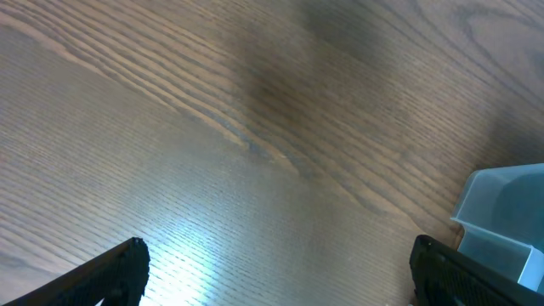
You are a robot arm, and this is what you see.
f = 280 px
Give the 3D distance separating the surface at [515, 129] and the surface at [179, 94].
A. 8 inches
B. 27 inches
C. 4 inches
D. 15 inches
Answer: D
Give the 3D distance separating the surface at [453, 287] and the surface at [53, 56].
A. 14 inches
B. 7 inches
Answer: A
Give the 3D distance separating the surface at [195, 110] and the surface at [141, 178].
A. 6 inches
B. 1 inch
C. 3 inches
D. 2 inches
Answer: C
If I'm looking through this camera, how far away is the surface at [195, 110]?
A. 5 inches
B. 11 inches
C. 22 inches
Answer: B
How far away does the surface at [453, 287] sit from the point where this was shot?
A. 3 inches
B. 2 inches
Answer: A
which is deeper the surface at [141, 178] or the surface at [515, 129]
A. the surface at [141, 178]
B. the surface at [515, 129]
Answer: B
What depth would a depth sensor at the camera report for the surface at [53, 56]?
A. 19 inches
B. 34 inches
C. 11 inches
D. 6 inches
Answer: C
